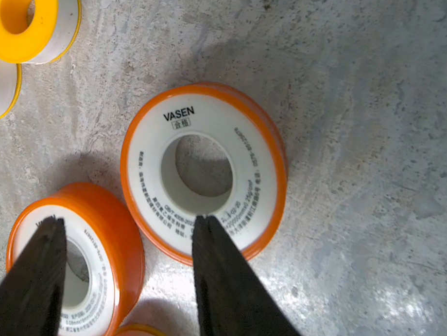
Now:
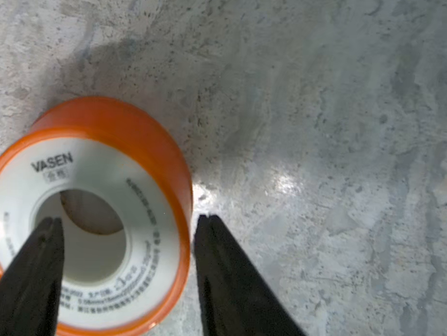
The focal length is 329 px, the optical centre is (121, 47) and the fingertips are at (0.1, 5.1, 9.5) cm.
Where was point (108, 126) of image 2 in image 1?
[219, 90]
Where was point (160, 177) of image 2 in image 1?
[261, 127]
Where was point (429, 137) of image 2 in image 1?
out of view
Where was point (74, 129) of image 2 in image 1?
[195, 89]
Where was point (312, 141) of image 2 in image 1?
[393, 127]
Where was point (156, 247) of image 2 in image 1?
[257, 186]
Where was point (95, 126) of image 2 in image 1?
[210, 88]
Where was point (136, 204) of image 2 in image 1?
[241, 148]
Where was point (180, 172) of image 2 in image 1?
[275, 136]
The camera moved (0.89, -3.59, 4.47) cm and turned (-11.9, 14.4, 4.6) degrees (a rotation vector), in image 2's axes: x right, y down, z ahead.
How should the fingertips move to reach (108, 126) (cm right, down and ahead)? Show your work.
Match in image 1: (219, 90)
Lens distortion: small
Without the rotation = (219, 90) rotated by (11.9, -14.4, -4.6) degrees = (133, 16)
Parallax in y = 16 - 126 = -110 px
Pixels from centre = 16 - 47 = -31 px
Depth = (focal length * move down - pixels from centre * move ahead) / parallax = (329 * (-3.59) - (-31) * 4.47) / (-110) = (-1181.11 - (-138.57)) / (-110) = -1042.54 / (-110) = 9.5 cm
Right of the camera ≈ -0.4 cm
Down from the camera ≈ 2.1 cm
Offset = (right, down, depth) - fingertips = (-0.4, 2.1, 9.5) - (0.1, 5.1, 9.5) = (-0.5, -3.0, 0.0) cm
Between the fingers? no
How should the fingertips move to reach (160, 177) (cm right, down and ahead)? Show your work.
Match in image 1: (261, 127)
Lens distortion: small
Without the rotation = (261, 127) rotated by (11.9, -14.4, -4.6) degrees = (171, 47)
Parallax in y = 47 - 177 = -130 px
Pixels from centre = 47 - 47 = 0 px
Depth = (focal length * move down - pixels from centre * move ahead) / parallax = (329 * (-3.59) - 0 * 4.47) / (-130) = (-1181.11 - 0) / (-130) = -1181.11 / (-130) = 9.1 cm
Right of the camera ≈ 1.1 cm
Down from the camera ≈ 3.3 cm
Offset = (right, down, depth) - fingertips = (1.1, 3.3, 9.1) - (0.1, 5.1, 9.5) = (1.0, -1.8, -0.4) cm
Between the fingers? maybe
